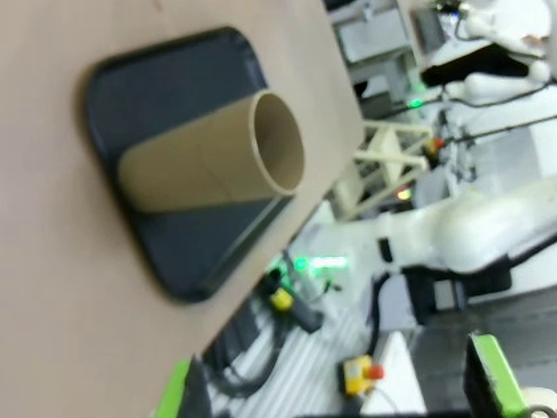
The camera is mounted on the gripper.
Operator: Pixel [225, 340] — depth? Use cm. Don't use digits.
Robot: seventy-four centimetres
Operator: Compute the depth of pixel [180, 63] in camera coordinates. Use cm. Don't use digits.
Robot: fifty-three centimetres
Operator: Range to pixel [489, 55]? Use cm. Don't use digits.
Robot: two hundred six centimetres
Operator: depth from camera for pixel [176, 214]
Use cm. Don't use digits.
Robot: fifty centimetres
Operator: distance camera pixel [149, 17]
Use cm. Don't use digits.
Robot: fifty centimetres
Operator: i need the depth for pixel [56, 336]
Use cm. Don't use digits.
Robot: thirty-five centimetres
